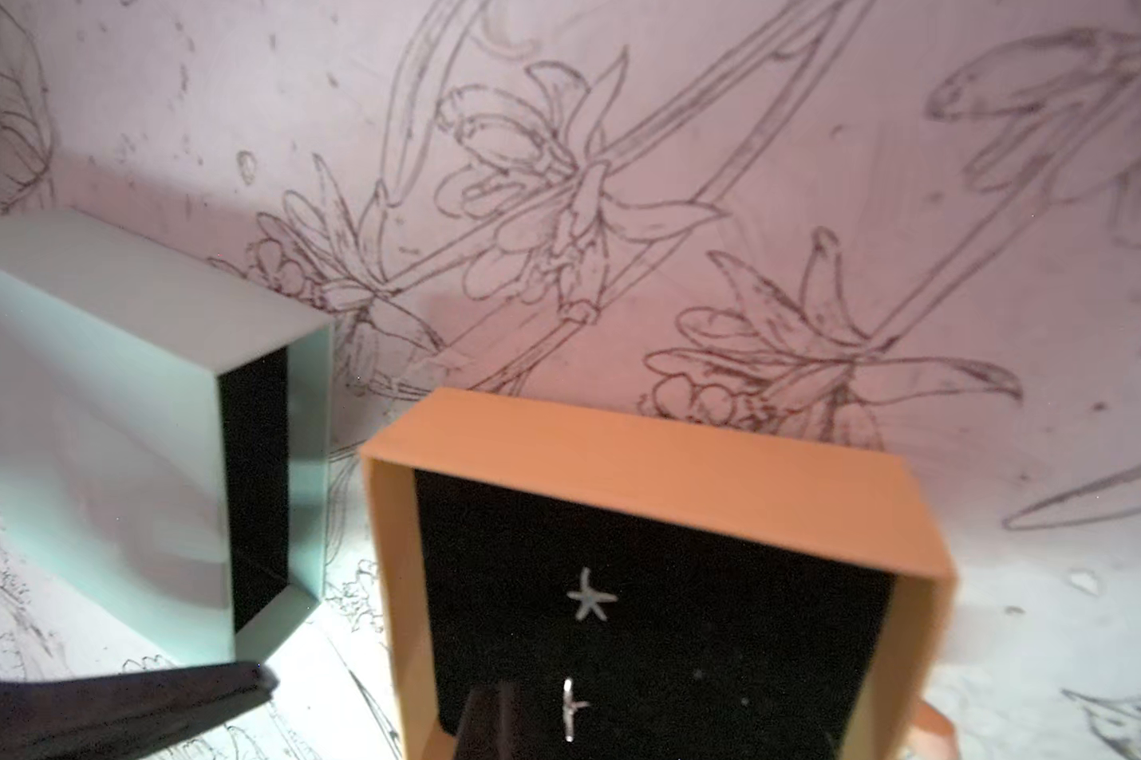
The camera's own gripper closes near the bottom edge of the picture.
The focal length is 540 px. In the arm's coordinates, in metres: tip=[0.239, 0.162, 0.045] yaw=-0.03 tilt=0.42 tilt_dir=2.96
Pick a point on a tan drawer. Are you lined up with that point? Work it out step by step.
Tan drawer: at (640, 446)
Spot straight below the gripper: (542, 630)
Offset right in the picture ≈ 0.016 m
Offset up in the picture ≈ 0.041 m
Picture right, in the arm's axes = (cos(yaw), sin(yaw)) = (cos(-0.03), sin(-0.03)) = (1.000, -0.030)
Picture up, in the arm's axes = (-sin(yaw), cos(yaw)) = (0.030, 1.000)
Move = offset right · picture right + offset up · picture up = 0.016 · (1.000, -0.030) + 0.041 · (0.030, 1.000) = (0.017, 0.041) m
New position = tip + move = (0.239, 0.162) + (0.017, 0.041) = (0.256, 0.203) m
Distance to move = √(0.017² + 0.041²) = 0.044 m
Lined up (within 0.02 m)? 0.044 ≥ 0.02, so no
